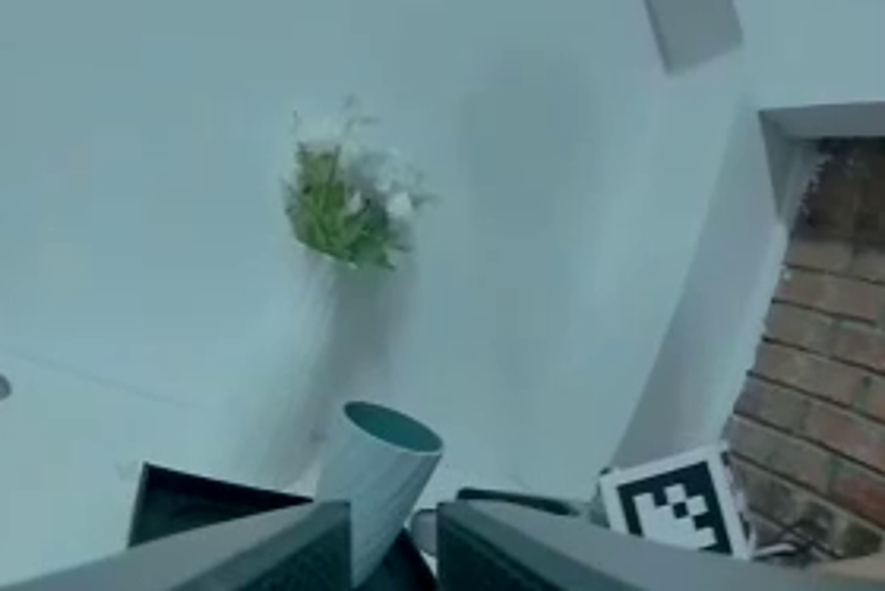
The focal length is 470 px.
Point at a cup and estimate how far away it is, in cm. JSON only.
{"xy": [387, 469], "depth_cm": 29.1}
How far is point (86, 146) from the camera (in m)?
0.450
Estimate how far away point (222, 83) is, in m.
0.487
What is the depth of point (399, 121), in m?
0.563
